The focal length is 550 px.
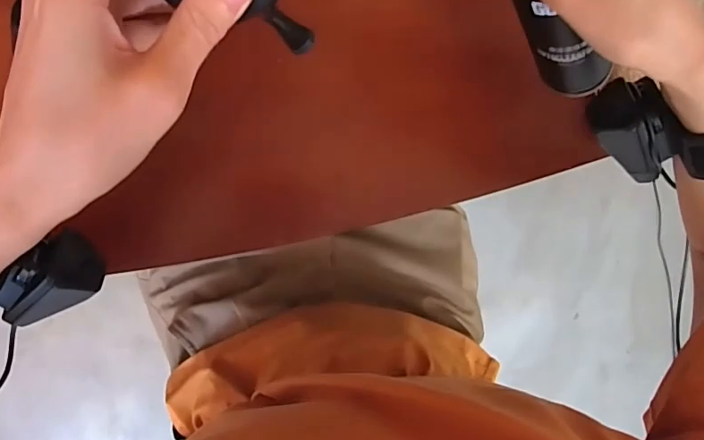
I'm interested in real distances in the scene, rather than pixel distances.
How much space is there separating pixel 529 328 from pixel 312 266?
0.830 metres

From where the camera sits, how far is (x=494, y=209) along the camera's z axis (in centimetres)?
114.0

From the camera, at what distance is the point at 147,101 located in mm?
160

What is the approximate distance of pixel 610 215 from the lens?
122.0cm

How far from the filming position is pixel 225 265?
0.541 metres

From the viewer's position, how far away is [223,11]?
172 mm

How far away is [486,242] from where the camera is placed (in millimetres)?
1153

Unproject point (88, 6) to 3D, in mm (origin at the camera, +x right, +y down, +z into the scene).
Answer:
(-80, -64, 145)

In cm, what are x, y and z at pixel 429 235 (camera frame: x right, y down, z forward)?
(8.2, 1.8, 58.3)

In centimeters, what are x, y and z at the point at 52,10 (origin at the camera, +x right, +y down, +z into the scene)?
(-9.2, -6.2, 14.2)

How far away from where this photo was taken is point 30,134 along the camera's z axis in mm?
154

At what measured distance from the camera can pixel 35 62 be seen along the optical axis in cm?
14.7

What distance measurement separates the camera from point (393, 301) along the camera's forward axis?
0.560 meters
